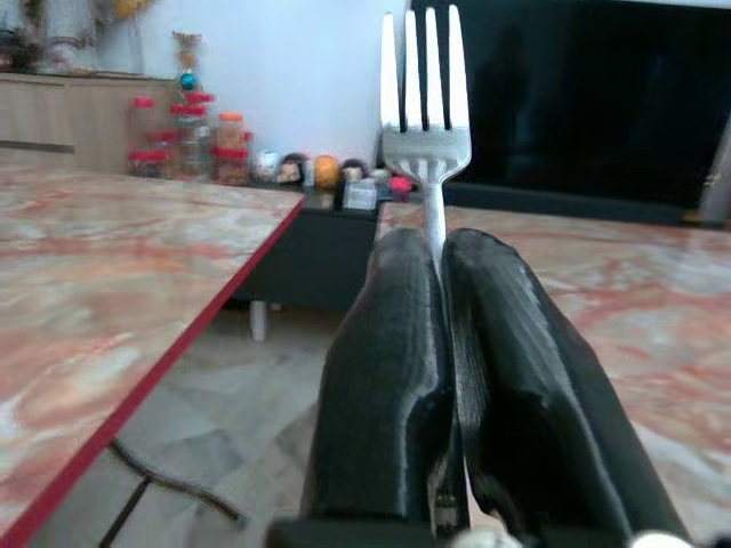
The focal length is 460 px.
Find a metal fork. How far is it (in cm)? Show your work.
Pixel: (430, 154)
Edges: (382, 146), (470, 139)
Size in pixels = √((470 - 382)² + (146 - 139)²) = 88 px
Physical size ≈ 2.3 cm
Distance from the camera = focal length · physical size / size in pixels = 460 · 2.3 / 88 = 12.0 cm
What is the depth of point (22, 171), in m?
0.93
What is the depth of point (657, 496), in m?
0.06
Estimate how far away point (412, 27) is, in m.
0.13
